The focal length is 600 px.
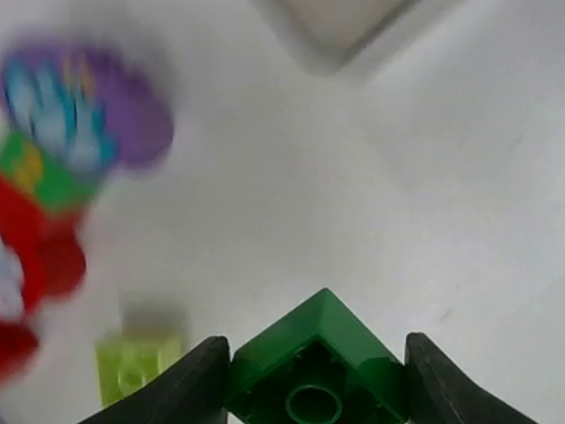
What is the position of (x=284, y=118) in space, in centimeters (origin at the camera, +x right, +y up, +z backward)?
(0.1, 3.8, -25.5)

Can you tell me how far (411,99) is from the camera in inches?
9.47

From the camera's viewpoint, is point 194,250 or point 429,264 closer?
point 429,264

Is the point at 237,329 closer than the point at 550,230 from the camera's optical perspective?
No

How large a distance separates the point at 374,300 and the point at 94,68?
14.9cm

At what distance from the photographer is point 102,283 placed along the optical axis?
28.8cm

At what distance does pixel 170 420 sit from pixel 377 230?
169 mm

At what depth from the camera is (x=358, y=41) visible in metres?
0.24

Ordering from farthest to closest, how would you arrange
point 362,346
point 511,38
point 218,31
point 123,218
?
point 123,218
point 218,31
point 511,38
point 362,346

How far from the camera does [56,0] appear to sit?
277 millimetres

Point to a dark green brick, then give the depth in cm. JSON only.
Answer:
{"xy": [314, 385], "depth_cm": 13.2}

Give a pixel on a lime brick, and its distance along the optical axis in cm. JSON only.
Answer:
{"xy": [137, 365], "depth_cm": 27.9}

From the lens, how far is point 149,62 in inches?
10.58

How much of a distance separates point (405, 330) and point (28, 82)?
18.2 cm

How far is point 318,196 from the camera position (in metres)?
0.26

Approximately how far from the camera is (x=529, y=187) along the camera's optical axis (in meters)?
0.23

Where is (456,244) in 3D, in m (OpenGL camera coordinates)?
(0.072, -0.013, -0.241)

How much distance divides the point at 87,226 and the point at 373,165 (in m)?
0.14

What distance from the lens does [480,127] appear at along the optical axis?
0.769ft
